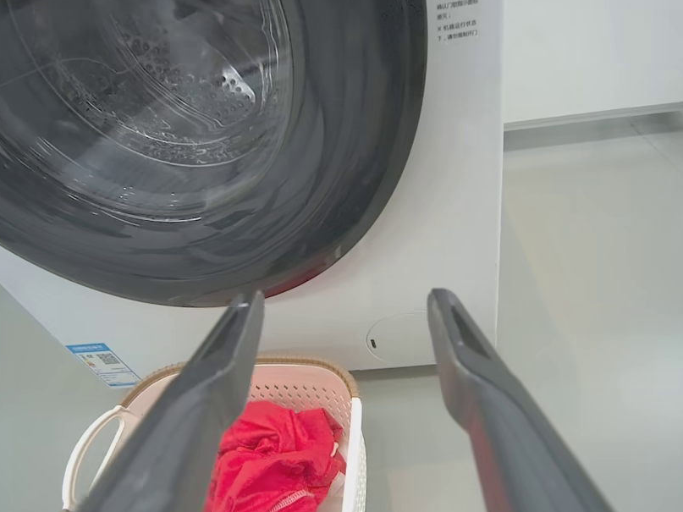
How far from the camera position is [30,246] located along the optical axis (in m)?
0.441

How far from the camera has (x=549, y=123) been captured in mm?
919

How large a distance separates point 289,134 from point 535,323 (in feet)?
1.514

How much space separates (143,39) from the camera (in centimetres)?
38.1

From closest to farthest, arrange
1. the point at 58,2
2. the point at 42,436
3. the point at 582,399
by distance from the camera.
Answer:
the point at 58,2 < the point at 582,399 < the point at 42,436

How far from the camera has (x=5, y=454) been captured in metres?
0.667

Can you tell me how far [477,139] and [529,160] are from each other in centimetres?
72.3

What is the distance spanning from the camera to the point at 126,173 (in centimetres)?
43.2

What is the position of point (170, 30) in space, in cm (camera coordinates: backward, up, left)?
(-37.3, 19.0, 14.4)

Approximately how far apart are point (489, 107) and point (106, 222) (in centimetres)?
37.9

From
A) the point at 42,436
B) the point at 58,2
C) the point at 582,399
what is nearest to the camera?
the point at 58,2

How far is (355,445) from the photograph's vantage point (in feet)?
1.163

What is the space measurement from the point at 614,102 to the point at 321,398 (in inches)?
34.07

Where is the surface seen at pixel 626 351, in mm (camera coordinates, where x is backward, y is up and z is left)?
(-535, -128, -385)

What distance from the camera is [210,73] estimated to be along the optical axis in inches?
15.36

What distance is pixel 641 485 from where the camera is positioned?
0.404 m

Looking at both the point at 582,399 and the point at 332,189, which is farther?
the point at 582,399

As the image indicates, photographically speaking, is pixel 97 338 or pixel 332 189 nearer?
pixel 332 189

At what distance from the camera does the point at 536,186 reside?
895 mm

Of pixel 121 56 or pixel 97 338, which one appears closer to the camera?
pixel 121 56

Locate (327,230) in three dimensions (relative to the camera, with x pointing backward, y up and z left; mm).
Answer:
(-396, 24, 12)

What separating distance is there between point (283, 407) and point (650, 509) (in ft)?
1.346

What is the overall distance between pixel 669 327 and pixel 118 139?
718 millimetres
